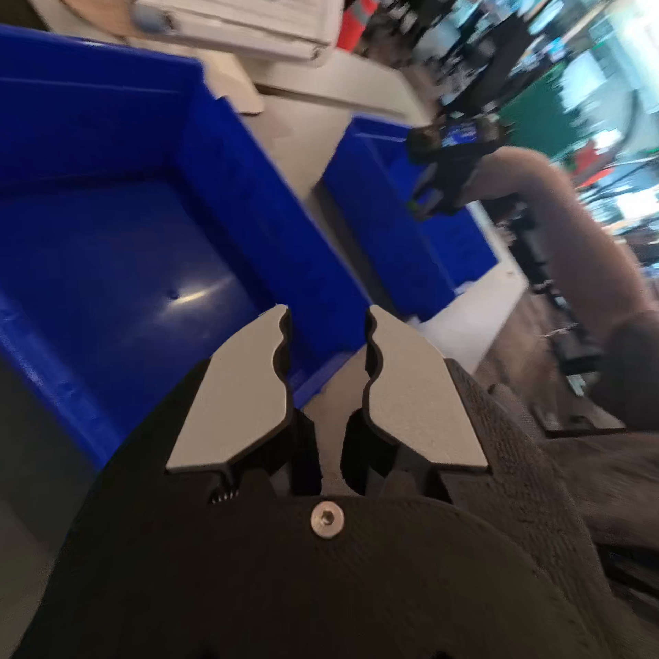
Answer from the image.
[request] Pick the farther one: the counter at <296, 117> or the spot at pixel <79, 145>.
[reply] The counter at <296, 117>.
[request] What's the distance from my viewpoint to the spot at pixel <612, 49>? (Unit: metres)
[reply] Approx. 3.758m.
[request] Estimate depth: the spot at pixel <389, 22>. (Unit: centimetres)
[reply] Approx. 299.2cm.
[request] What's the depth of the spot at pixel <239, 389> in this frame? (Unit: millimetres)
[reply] Approx. 82mm.
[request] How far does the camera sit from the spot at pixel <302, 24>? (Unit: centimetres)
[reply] Approx. 32.6cm.
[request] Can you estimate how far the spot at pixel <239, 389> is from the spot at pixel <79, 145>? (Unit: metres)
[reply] Approx. 0.280m.
